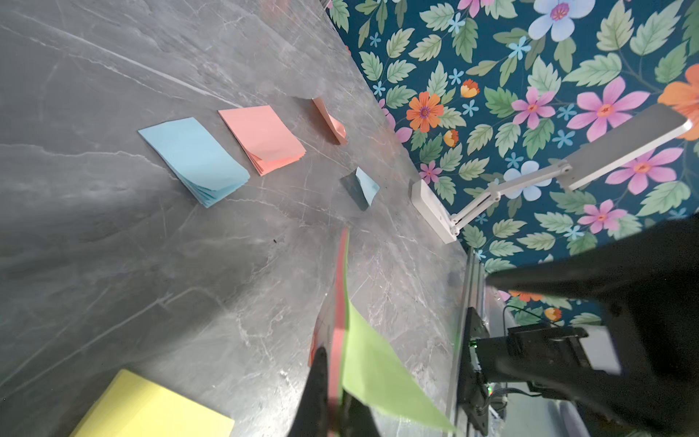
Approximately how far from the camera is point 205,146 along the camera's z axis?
223mm

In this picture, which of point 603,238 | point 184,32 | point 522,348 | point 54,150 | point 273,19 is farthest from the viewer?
point 603,238

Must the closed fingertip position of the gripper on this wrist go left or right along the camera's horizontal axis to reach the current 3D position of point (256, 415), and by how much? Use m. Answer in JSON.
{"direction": "left", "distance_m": 0.059}

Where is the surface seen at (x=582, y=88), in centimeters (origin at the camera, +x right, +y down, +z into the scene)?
(47.3, -23.8, 47.0)

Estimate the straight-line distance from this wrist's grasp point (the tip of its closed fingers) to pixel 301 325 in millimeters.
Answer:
142

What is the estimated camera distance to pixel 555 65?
47.6cm

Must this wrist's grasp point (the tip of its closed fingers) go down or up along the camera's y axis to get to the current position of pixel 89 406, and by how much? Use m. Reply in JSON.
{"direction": "down", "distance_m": 0.040}

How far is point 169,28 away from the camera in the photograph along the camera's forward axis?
0.253 metres

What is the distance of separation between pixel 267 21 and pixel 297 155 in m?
0.256

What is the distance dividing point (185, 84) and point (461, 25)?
1.852ft

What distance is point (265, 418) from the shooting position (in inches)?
6.99

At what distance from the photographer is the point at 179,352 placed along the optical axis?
0.521 feet

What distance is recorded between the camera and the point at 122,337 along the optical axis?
143 millimetres

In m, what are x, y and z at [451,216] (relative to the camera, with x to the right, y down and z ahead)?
(0.267, -0.009, 0.572)

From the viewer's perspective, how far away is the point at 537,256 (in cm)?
62.3

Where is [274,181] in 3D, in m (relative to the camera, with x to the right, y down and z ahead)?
(-0.071, -0.040, 0.272)

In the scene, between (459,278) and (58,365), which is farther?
(459,278)

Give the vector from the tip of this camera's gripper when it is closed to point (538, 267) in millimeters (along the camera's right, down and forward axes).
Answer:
(112, -26, 41)

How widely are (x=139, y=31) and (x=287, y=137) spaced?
16.0 cm

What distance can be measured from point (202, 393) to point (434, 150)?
655 mm

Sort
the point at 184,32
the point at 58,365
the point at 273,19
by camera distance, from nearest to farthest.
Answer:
the point at 58,365 < the point at 184,32 < the point at 273,19

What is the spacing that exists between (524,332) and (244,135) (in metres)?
0.462

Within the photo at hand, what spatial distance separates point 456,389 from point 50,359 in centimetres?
43.5

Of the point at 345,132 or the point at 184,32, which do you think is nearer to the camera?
the point at 184,32

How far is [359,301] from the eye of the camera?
291 millimetres

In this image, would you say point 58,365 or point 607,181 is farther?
point 607,181

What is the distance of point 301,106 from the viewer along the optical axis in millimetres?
367
